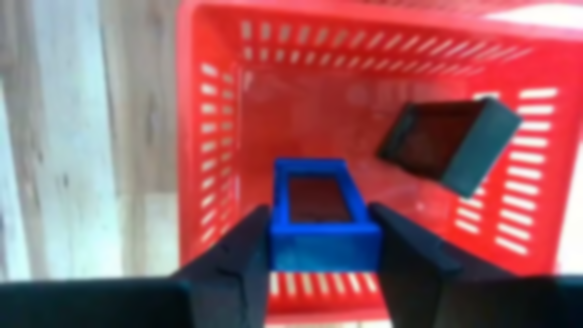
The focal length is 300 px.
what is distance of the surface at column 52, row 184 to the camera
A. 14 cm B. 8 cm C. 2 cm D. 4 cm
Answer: A
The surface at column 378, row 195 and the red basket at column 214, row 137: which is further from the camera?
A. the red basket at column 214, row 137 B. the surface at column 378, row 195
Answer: B
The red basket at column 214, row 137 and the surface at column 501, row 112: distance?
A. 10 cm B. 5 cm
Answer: A
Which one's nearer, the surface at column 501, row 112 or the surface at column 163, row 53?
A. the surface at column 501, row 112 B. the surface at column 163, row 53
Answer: A
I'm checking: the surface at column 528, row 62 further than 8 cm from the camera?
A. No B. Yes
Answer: B
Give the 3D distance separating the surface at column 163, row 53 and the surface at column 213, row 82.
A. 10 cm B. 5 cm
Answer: B
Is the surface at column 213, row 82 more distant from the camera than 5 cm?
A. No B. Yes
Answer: B
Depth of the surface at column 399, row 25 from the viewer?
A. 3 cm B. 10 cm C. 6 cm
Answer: B
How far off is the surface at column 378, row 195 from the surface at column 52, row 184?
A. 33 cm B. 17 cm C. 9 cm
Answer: B
